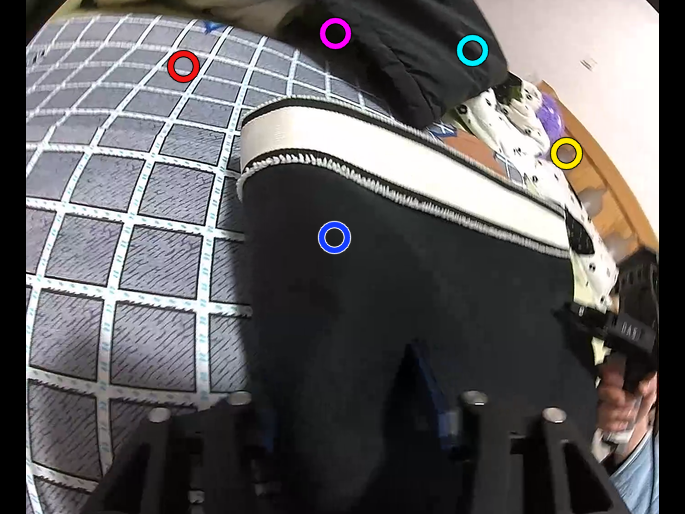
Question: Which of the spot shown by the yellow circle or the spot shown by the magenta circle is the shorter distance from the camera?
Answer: the spot shown by the magenta circle

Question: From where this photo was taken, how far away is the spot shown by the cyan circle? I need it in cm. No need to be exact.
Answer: 28 centimetres

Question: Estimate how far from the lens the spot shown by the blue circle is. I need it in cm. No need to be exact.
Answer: 10 centimetres

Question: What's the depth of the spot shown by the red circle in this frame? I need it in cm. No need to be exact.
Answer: 17 centimetres

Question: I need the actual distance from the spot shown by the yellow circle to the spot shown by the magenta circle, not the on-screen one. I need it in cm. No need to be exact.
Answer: 131 centimetres

